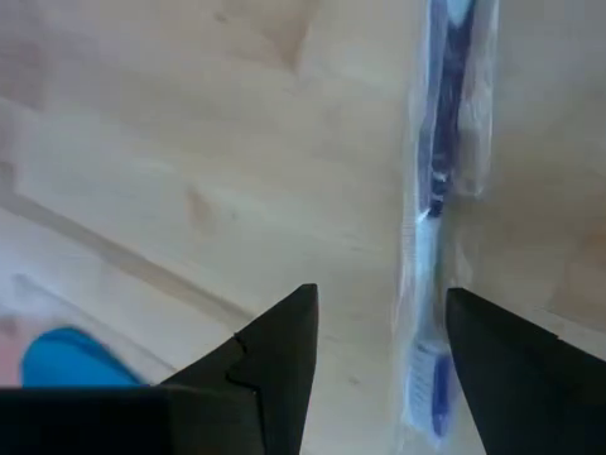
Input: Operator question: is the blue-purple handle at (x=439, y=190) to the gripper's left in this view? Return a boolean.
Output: false
